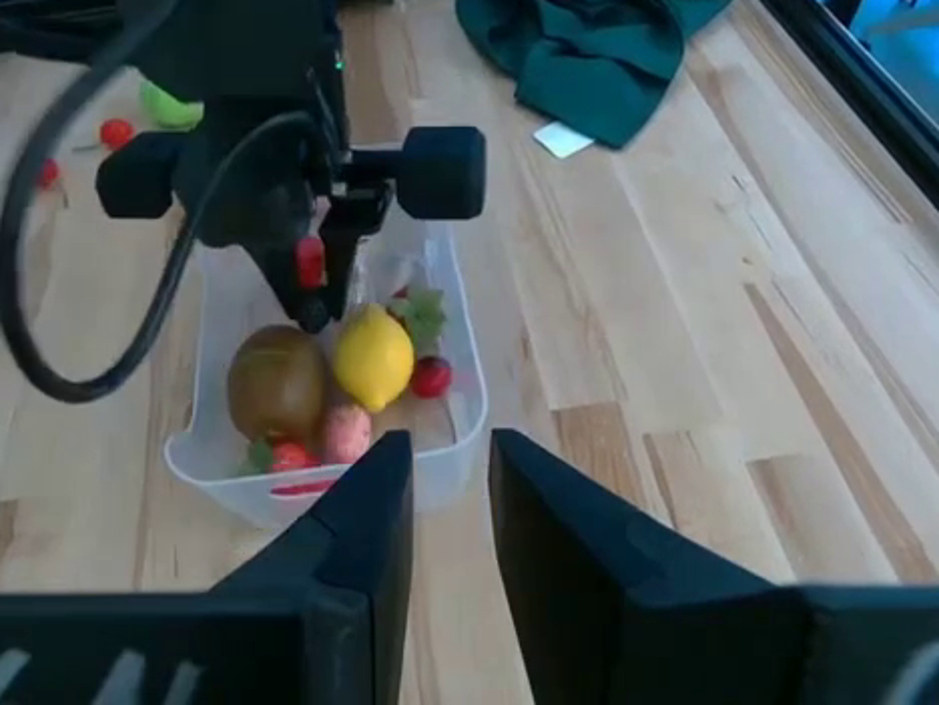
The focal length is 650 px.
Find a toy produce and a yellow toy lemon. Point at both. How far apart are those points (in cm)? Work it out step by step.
Toy produce: pixel (275, 366), depth ≈ 32.6 cm
Yellow toy lemon: pixel (374, 356), depth ≈ 32.3 cm
Gap in the image plane ≈ 5.0 cm
Depth gap = 32.6 - 32.3 = 0.3 cm
Straight-line distance = √(gap in the image plane² + depth gap²) = √(5.0² + 0.3²) = 5.0 cm
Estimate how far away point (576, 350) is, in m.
0.39
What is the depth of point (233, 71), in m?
0.21
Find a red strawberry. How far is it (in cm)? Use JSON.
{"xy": [432, 374], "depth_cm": 35.1}
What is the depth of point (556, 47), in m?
0.57
